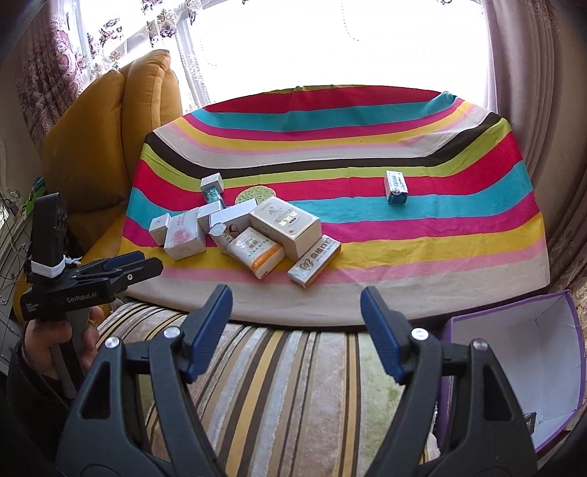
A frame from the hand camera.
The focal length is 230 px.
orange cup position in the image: not in this picture
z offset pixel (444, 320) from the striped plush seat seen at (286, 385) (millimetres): 56
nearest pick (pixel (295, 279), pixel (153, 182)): pixel (295, 279)
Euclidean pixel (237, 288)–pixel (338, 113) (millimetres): 562
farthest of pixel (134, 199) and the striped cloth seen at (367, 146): striped cloth seen at (367, 146)
